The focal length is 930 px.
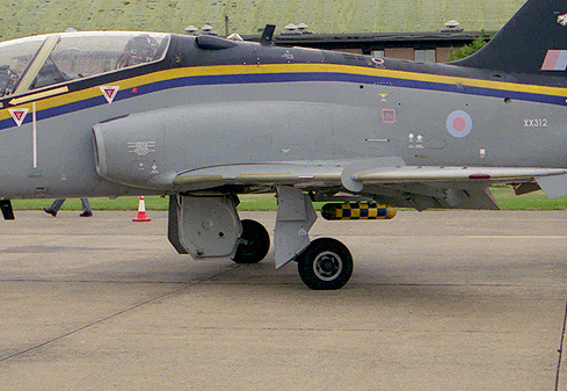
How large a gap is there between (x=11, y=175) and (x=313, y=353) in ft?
15.4

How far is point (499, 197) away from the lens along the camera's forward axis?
25.1 metres

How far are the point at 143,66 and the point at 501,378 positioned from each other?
5653 millimetres

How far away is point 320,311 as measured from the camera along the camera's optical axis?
8.77 metres

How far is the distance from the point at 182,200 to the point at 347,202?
187 cm

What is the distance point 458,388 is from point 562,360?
1190 mm

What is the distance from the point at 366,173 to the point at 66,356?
3713mm

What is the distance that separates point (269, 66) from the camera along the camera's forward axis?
10.5 m

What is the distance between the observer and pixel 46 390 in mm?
5826

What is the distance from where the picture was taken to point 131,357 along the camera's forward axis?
675 centimetres

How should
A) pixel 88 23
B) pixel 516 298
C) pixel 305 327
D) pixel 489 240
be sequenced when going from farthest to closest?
pixel 88 23 > pixel 489 240 > pixel 516 298 > pixel 305 327

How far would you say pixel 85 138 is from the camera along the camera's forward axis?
10.1 metres

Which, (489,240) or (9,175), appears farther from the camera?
(489,240)

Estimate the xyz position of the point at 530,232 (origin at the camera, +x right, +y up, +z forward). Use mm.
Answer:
(4232, -620, 16348)

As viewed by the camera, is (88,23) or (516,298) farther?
(88,23)

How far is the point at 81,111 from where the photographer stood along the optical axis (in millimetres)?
10111

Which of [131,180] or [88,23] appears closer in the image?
[131,180]

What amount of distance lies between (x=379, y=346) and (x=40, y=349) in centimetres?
258

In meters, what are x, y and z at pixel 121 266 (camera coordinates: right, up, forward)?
(-2.12, -0.92, 12.14)

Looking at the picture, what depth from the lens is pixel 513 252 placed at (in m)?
13.4

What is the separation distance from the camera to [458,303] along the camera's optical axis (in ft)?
30.1

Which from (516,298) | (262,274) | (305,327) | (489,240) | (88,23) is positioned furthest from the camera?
(88,23)

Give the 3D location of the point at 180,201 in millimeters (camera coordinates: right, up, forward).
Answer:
(-1188, -65, 10662)
